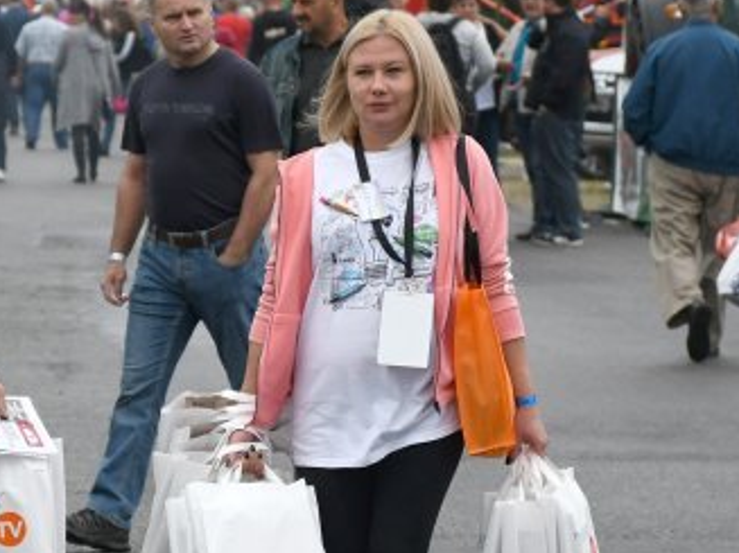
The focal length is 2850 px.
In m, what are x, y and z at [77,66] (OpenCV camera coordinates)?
(-3.14, -2.26, 30.70)

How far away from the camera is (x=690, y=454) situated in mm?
11630

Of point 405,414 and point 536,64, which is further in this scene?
point 536,64

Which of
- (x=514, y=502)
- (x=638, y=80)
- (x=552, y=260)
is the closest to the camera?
(x=514, y=502)

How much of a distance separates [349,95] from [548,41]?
53.4 ft

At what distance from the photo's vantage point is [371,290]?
5.96m

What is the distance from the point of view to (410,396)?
597 cm

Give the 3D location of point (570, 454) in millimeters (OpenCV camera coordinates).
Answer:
(819, 727, 11596)

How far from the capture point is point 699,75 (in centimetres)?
1465

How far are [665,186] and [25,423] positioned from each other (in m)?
8.89

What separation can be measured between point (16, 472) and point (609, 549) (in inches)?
143

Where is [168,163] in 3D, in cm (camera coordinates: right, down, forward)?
(-65, -36, 918)

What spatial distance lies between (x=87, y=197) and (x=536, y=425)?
22.4 m

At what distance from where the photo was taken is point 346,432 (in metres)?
5.96

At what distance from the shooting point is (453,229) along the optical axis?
5954mm

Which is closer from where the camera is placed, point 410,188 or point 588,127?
point 410,188

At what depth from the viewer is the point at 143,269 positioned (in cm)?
931

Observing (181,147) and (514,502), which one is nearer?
(514,502)

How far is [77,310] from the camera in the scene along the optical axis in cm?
1691

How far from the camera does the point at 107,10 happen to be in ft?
132

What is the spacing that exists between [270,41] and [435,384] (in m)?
15.8

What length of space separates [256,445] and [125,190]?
12.0 feet

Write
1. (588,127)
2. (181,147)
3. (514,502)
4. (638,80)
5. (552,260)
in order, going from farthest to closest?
(588,127) → (552,260) → (638,80) → (181,147) → (514,502)
